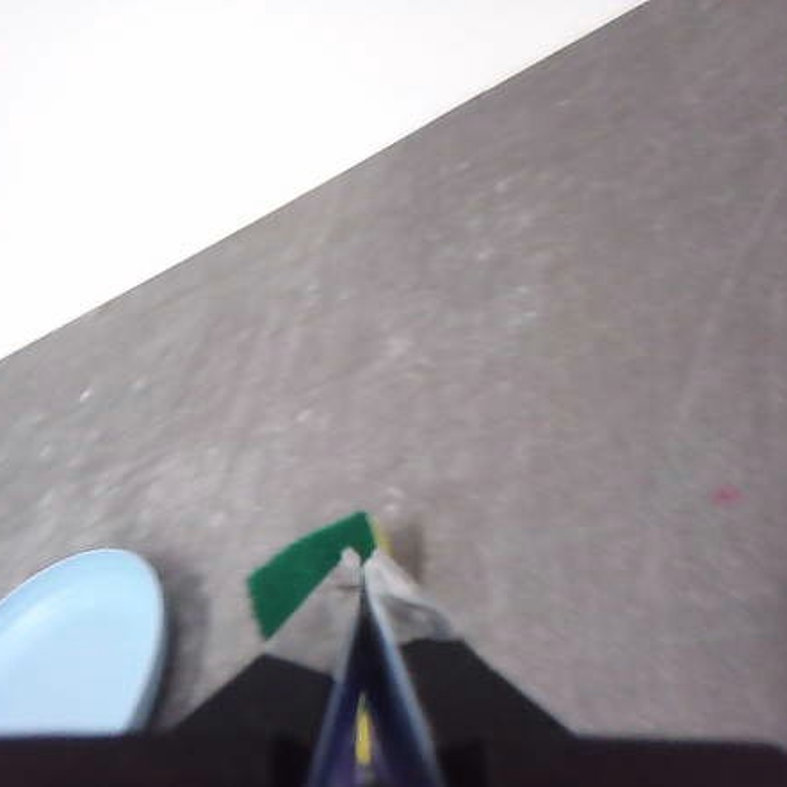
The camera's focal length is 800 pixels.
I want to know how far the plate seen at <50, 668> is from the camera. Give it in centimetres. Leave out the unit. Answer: 47
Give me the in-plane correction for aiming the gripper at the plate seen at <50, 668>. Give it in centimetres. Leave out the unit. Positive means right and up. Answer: (-18, -23)
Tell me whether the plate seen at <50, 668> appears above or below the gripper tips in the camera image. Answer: below
